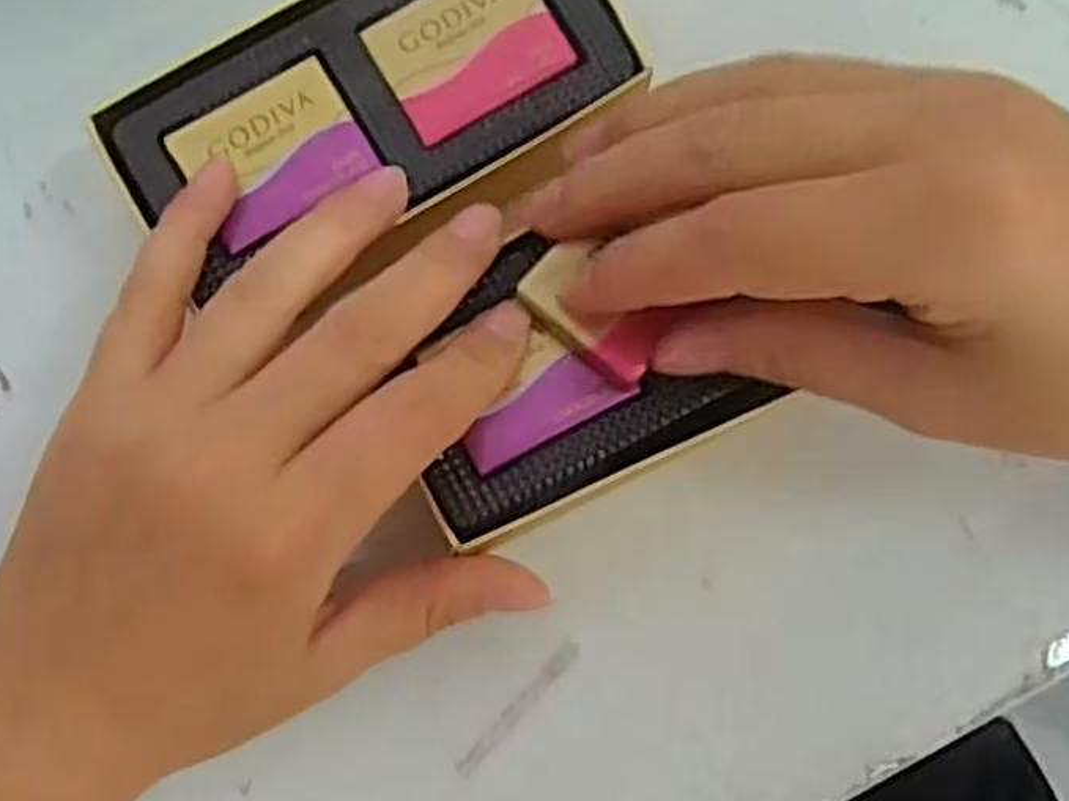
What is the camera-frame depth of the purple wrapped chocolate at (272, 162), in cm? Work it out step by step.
Edges: (183, 175), (333, 84)
Real size parallel to the image plane ≈ 3.9 cm
Size in pixels = √((333 − 183)² + (175 − 84)²) = 175 px
Focal length ≈ 1040 px
Distance from the camera = focal length × real size ÷ size in pixels = 1040 × 3.9 ÷ 175 = 23.2 cm
